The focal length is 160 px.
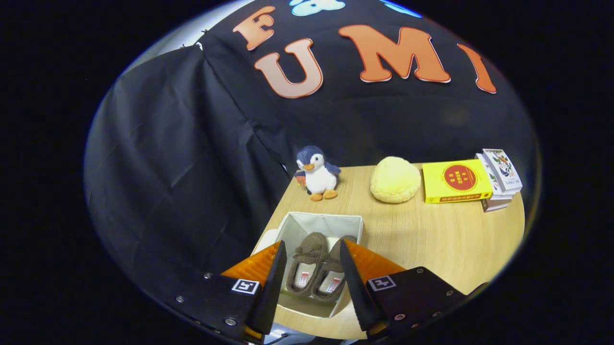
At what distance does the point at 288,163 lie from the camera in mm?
996

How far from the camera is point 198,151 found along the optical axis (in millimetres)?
650

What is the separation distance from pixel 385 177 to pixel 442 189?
21.5 cm

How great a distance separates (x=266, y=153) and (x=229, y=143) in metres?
0.247

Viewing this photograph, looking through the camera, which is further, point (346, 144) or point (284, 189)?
point (284, 189)

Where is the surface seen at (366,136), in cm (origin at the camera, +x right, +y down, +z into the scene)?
(24.3, -21.4, 64.7)

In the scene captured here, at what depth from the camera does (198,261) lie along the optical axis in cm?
53.9

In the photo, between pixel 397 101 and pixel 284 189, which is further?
pixel 284 189

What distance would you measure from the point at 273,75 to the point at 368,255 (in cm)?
80.8

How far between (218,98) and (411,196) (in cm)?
103.1

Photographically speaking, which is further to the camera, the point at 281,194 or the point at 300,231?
the point at 281,194

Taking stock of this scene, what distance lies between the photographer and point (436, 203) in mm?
398

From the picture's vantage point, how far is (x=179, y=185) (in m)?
0.558

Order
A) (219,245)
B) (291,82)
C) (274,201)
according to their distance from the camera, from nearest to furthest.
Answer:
(291,82) < (219,245) < (274,201)

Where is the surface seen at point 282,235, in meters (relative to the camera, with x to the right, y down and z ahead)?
(-0.069, 0.154, 0.347)

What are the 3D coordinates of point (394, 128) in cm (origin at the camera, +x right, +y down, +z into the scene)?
(33.7, -23.6, 55.4)

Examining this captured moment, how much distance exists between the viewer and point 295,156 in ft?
3.173

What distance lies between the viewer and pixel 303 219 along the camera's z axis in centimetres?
38.5

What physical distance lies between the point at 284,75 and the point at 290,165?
629mm

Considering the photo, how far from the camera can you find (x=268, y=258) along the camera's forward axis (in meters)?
0.108

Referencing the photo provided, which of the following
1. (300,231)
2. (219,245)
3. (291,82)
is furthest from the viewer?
(219,245)

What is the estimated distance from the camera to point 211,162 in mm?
719

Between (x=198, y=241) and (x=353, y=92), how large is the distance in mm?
1055
